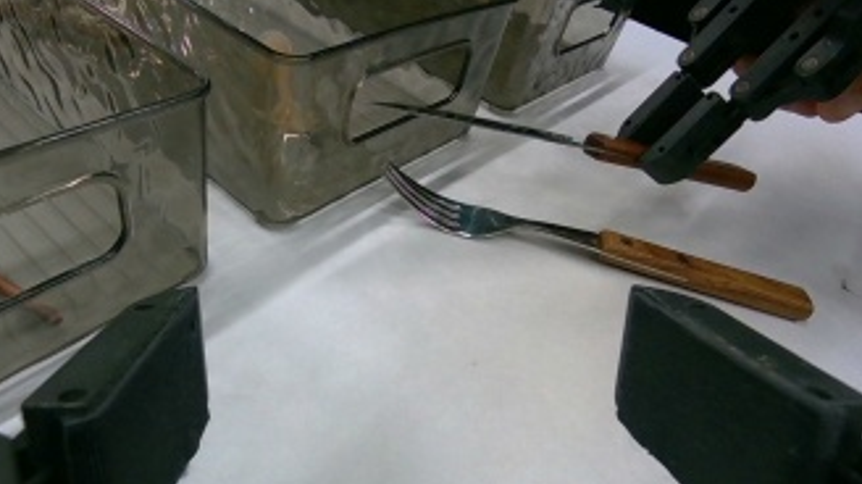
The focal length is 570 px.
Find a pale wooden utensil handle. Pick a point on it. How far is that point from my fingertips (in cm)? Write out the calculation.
Where the fingertips would meet: at (419, 312), depth ≈ 11.2 cm
Pale wooden utensil handle: at (637, 256), depth ≈ 25.1 cm
Forward = object depth − fingertip depth = 25.1 − 11.2 = 13.9 cm
Right of the fingertips ≈ 11.0 cm
Down from the fingertips ≈ -1.6 cm
Total distance = √(forward² + right² + down²) = √(13.9² + 11.0² + (-1.6)²) = 17.8 cm
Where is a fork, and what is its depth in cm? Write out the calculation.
Location: (471, 219)
Opposite edges: (399, 191), (809, 315)
Apparent span = √((809 − 399)² + (315 − 191)²) = 428 px
Real span ≈ 19.1 cm
Depth = focal length × real span ÷ apparent span = 570 × 19.1 ÷ 428 = 25.4 cm
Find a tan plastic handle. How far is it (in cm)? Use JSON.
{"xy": [721, 174], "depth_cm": 26.5}
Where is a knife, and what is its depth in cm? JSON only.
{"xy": [613, 151], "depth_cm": 24.4}
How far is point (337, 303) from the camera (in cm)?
21.8
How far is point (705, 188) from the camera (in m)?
0.33
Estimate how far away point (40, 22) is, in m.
0.22
